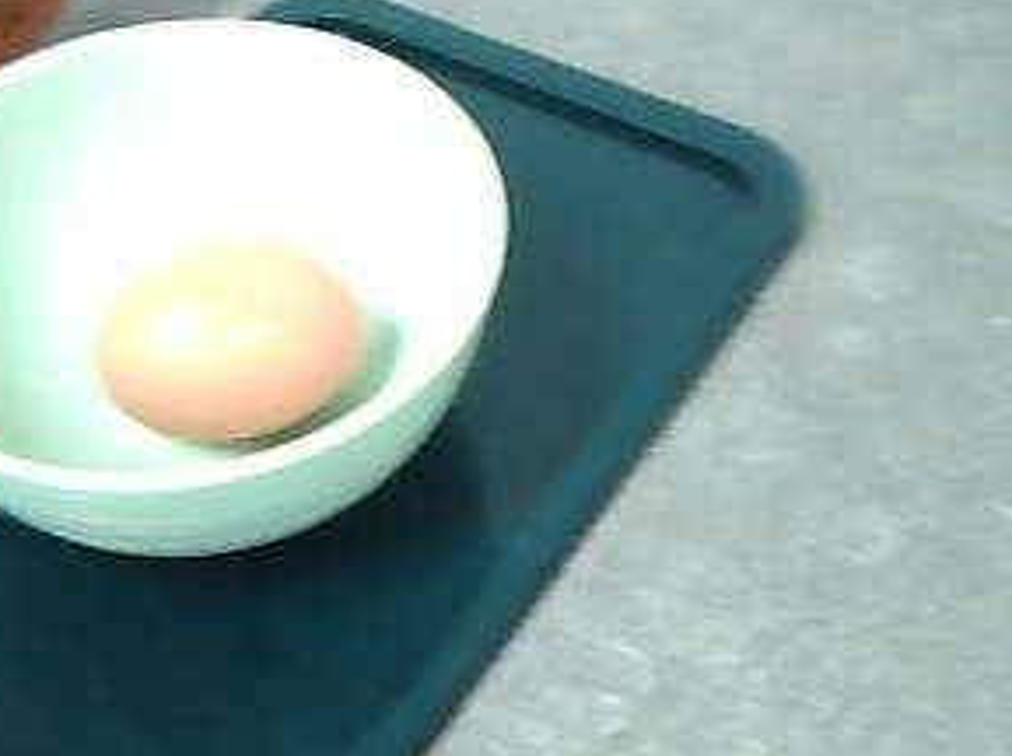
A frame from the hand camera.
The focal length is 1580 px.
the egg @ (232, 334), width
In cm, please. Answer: 5.6cm
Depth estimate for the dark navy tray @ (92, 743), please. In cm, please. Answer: 32.3cm, roughly.
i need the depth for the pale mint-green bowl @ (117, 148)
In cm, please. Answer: Roughly 35.2cm from the viewpoint.
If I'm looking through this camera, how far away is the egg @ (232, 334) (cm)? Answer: It's about 32.4cm away.
